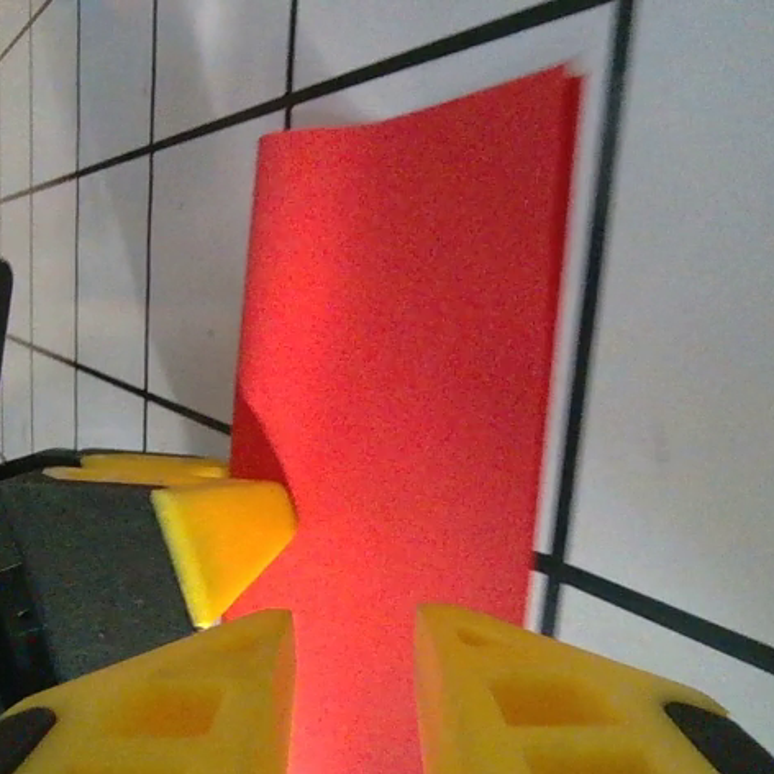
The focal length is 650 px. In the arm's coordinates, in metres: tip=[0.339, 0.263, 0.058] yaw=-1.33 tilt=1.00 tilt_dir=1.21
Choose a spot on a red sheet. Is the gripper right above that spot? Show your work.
Red sheet: at (409, 233)
Spot straight below the gripper: (547, 584)
Error right in the image ≈ -0.029 m
Error up in the image ≈ 0.073 m
Image right, in the arm's axes = (cos(yaw), sin(yaw)) = (cos(-1.33), sin(-1.33)) = (0.238, -0.971)
Image up, in the arm's axes = (-sin(yaw), cos(yaw)) = (0.971, 0.238)
Move = error right × image right + error up × image up = -0.029 × (0.238, -0.971) + 0.073 × (0.971, 0.238) = (0.064, 0.046) m
New position = tip + move = (0.339, 0.263) + (0.064, 0.046) = (0.403, 0.309) m
Distance to move = √(0.064² + 0.046²) = 0.079 m
Lined up (within 0.02 m)? 0.079 ≥ 0.02, so no
